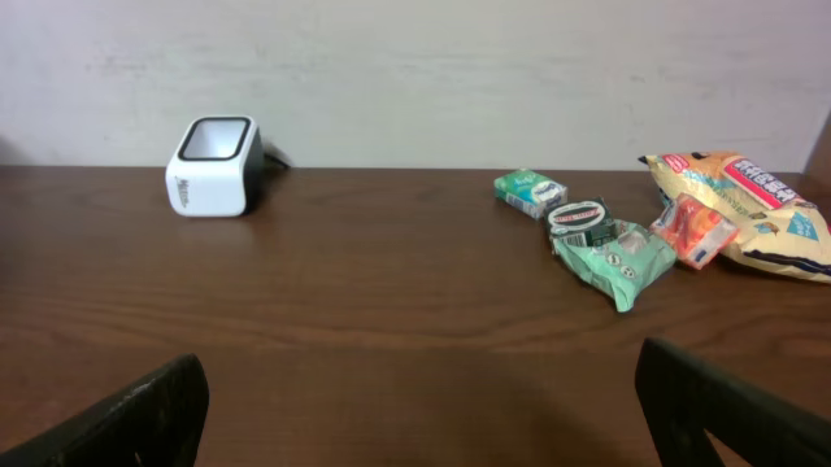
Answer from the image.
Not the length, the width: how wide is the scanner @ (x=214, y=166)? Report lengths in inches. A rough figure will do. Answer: 4 inches
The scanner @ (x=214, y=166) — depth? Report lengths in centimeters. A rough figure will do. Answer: 46 centimeters
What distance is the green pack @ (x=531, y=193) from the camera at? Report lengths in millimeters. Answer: 503 millimeters
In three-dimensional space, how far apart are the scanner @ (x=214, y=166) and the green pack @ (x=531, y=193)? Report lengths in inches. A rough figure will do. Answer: 14 inches
